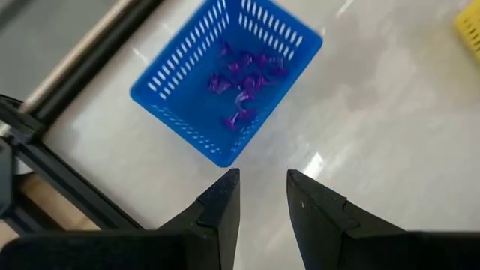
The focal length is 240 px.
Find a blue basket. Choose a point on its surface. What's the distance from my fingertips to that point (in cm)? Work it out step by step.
Where the fingertips would meet: at (264, 180), depth: about 11.0 cm
Blue basket: at (247, 22), depth: about 26.6 cm
Ahead = object depth - fingertip depth = 26.6 - 11.0 = 15.6 cm
Right of the fingertips: about -0.4 cm
Down from the fingertips: about -14.5 cm
Total distance = sqrt(ahead^2 + right^2 + down^2) = sqrt(15.6^2 + (-0.4)^2 + (-14.5)^2) = 21.3 cm
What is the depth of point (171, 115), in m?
0.242
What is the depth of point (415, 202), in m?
0.266
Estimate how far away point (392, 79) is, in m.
0.281
